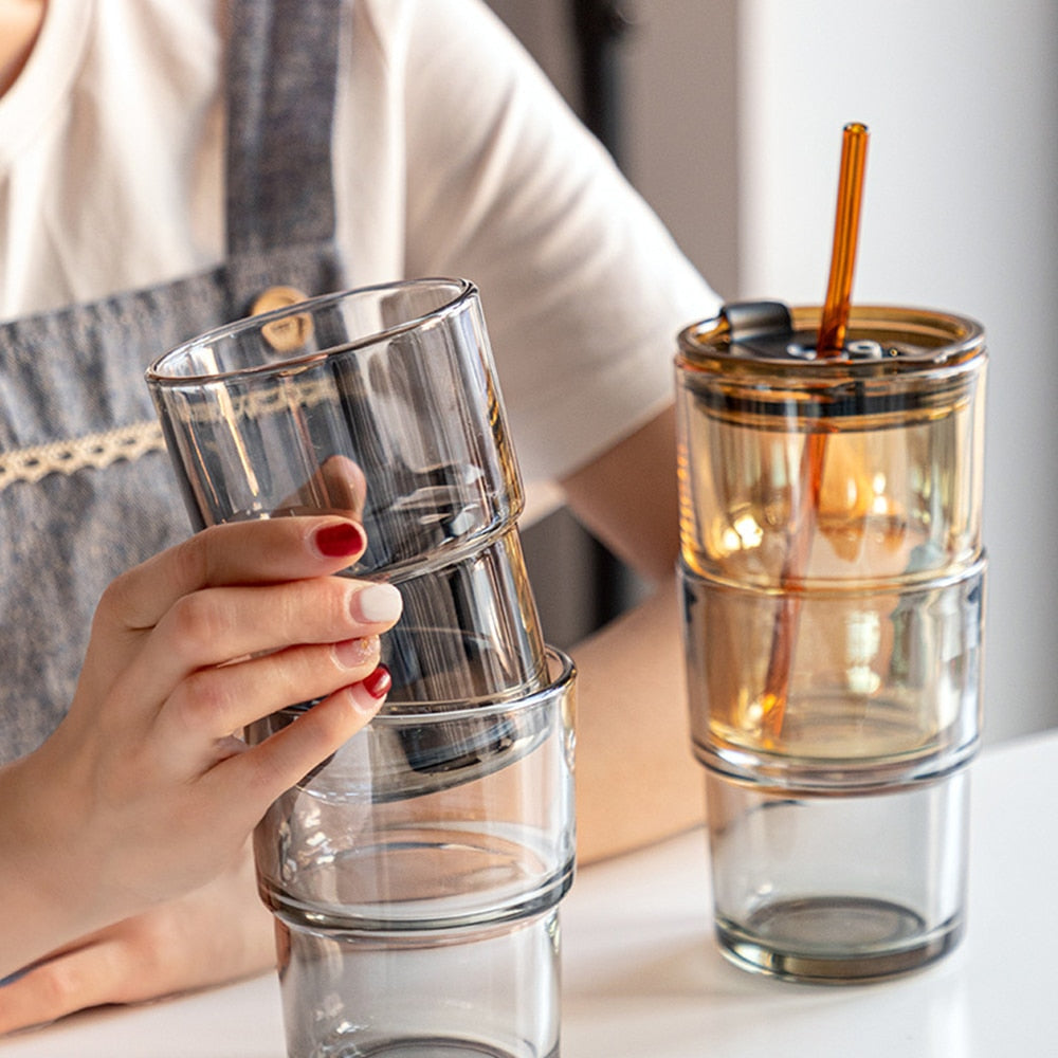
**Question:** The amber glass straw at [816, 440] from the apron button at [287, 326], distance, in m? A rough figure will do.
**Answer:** approximately 0.14 m

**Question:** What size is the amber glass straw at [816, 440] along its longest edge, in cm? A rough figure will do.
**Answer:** approximately 17 cm

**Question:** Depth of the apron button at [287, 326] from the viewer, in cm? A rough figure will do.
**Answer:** approximately 59 cm

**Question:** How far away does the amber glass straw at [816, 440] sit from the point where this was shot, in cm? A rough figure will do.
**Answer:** approximately 61 cm

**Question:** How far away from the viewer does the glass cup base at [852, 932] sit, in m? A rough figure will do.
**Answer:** approximately 0.64 m

